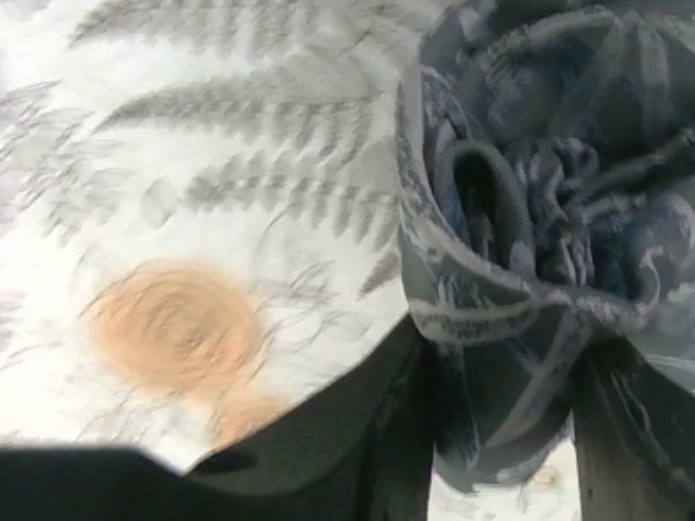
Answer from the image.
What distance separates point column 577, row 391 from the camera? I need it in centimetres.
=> 11.5 cm from the camera.
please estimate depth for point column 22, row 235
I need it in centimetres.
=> The camera is 18.4 cm from point column 22, row 235.
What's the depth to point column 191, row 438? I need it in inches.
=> 8.6 in from the camera.
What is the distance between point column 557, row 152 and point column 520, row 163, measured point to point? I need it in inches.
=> They're about 0.4 in apart.
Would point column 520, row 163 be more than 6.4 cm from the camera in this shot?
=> yes
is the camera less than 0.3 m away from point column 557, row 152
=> yes
